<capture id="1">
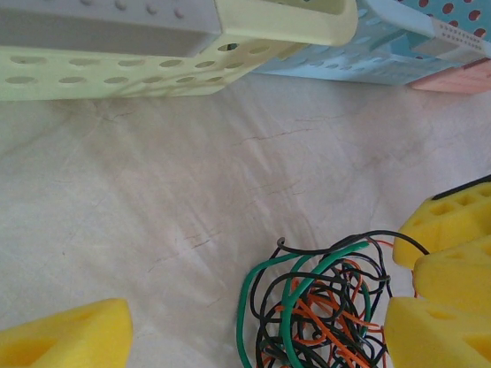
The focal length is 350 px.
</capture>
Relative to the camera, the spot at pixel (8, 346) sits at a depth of 7 centimeters.
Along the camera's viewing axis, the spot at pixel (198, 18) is 8 centimeters out.
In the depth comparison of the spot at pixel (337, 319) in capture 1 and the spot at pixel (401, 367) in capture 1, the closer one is the spot at pixel (401, 367) in capture 1.
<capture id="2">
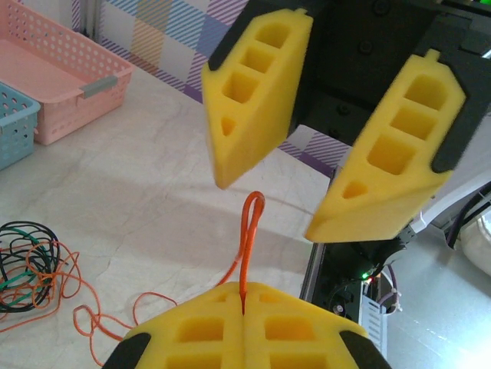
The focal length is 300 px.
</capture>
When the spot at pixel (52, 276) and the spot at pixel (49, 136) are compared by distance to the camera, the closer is the spot at pixel (52, 276).
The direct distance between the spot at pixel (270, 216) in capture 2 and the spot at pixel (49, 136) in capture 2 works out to 36 centimeters.
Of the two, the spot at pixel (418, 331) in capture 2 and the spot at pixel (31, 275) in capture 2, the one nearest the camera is the spot at pixel (31, 275) in capture 2.
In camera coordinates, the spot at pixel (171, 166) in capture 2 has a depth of 52 centimeters.
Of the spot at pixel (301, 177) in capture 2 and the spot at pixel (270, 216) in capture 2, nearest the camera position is the spot at pixel (270, 216) in capture 2.
